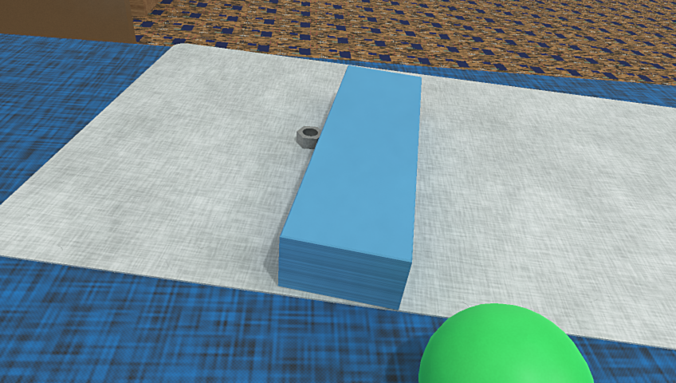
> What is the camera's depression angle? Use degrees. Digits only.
37
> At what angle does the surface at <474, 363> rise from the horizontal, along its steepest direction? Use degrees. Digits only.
37
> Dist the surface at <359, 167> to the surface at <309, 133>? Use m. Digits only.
0.10
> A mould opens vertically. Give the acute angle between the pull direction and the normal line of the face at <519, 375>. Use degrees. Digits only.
23
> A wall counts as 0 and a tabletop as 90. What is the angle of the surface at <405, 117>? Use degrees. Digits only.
90
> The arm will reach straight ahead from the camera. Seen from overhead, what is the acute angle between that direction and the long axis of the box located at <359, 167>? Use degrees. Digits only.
5
